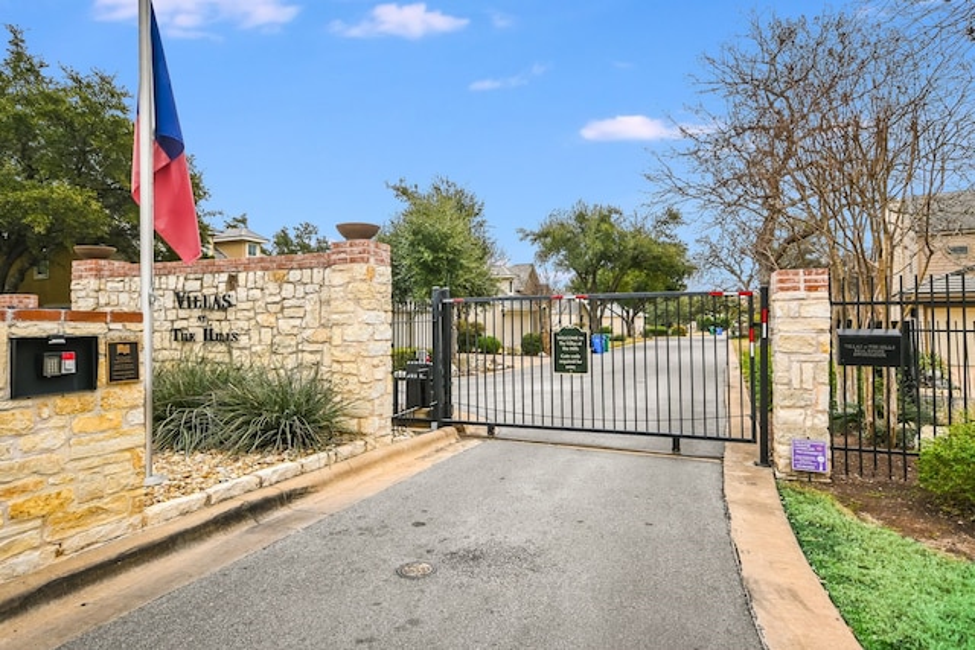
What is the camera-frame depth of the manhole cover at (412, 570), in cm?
360.0
